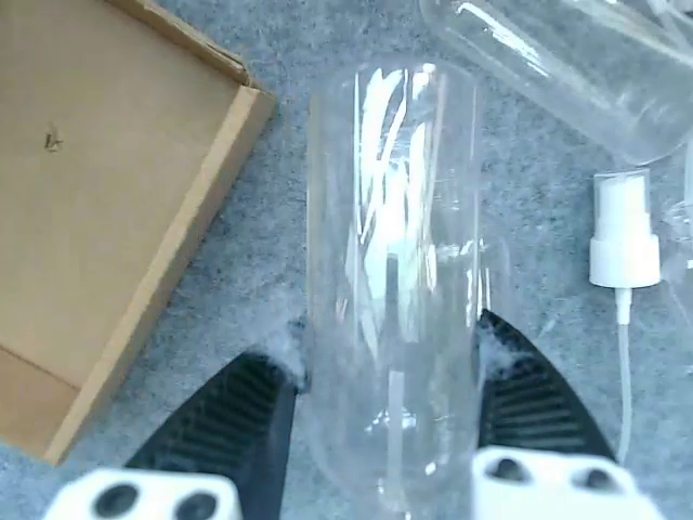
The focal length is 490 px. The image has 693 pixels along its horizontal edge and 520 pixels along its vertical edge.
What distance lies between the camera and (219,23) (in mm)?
178

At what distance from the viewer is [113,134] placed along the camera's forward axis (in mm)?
188

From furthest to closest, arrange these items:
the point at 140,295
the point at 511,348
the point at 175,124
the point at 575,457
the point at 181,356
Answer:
the point at 181,356 > the point at 175,124 > the point at 140,295 > the point at 511,348 > the point at 575,457

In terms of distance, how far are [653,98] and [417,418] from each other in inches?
5.62

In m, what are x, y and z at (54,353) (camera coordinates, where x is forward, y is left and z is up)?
(0.209, 0.124, -0.040)

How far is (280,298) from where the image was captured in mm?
200

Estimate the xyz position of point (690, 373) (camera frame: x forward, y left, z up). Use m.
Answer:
(0.196, -0.138, -0.046)

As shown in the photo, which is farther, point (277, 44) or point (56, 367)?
point (56, 367)

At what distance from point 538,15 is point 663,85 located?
50 millimetres

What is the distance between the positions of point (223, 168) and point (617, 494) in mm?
131

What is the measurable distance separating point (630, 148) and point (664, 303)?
0.203ft

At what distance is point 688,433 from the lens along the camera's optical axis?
202 millimetres

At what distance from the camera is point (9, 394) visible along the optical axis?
0.188 metres

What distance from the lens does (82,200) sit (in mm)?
195

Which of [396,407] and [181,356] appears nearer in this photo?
[396,407]

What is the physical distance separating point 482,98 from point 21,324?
0.681ft

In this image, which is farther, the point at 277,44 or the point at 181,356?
the point at 181,356

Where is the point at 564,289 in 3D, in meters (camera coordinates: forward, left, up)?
(0.192, -0.085, -0.012)

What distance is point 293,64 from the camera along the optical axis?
17.9 centimetres

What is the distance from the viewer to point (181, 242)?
0.154 m

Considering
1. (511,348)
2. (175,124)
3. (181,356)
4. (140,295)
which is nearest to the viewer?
(511,348)

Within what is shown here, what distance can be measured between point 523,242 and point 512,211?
0.013m

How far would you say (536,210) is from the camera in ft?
0.608
